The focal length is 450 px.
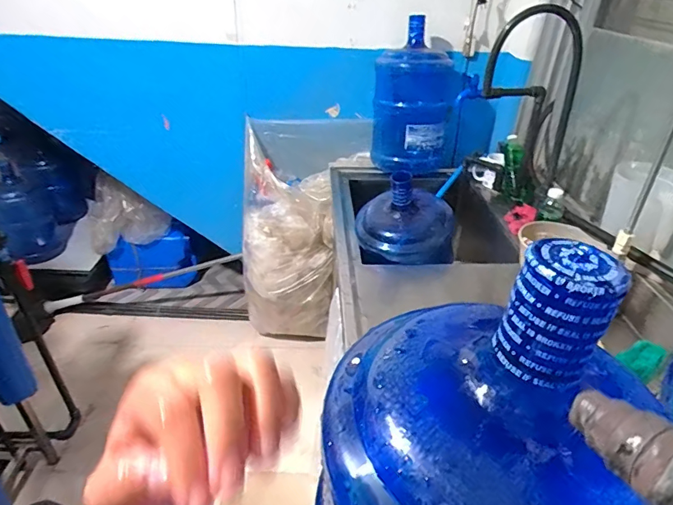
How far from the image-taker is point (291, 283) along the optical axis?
1.907 meters

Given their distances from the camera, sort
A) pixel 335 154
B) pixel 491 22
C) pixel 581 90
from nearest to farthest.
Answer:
pixel 581 90
pixel 491 22
pixel 335 154

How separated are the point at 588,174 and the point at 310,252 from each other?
40.45 inches

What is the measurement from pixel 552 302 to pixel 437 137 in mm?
1418

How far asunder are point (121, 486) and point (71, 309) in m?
2.526

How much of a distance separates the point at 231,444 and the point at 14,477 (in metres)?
1.919

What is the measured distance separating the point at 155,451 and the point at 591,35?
152.0cm

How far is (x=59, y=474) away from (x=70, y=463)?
5.2 cm

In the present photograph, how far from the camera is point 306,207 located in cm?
176.7

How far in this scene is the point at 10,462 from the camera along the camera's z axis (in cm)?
157.7

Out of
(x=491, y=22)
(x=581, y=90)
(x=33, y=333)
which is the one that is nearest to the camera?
(x=581, y=90)

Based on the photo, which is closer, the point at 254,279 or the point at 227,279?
the point at 254,279

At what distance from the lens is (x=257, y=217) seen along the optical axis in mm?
1746

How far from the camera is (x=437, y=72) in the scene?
1.482 meters

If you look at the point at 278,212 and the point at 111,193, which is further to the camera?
the point at 111,193

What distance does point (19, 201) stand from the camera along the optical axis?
2378 millimetres

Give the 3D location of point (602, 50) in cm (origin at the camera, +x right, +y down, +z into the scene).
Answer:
(73.5, -55.8, 124.2)

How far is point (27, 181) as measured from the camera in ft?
7.957

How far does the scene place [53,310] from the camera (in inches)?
91.57

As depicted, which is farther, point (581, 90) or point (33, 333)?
point (33, 333)

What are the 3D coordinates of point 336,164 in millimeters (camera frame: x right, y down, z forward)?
(-1, -333, 1702)

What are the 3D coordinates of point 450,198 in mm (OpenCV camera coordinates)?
(413, -197, 1633)

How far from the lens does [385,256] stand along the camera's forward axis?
1.156 metres
